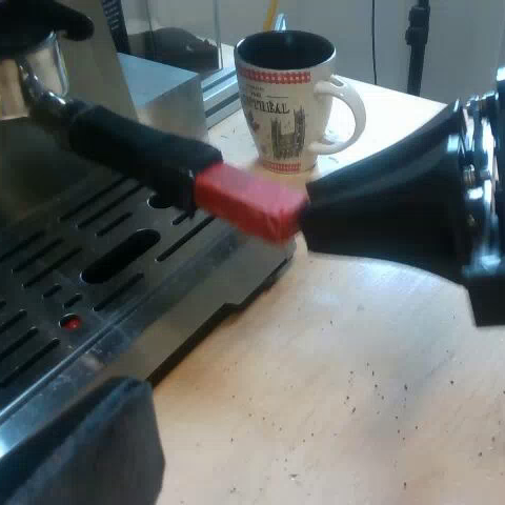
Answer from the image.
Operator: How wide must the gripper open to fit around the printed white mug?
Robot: About 8.6 cm
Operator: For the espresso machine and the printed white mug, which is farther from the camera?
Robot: The printed white mug
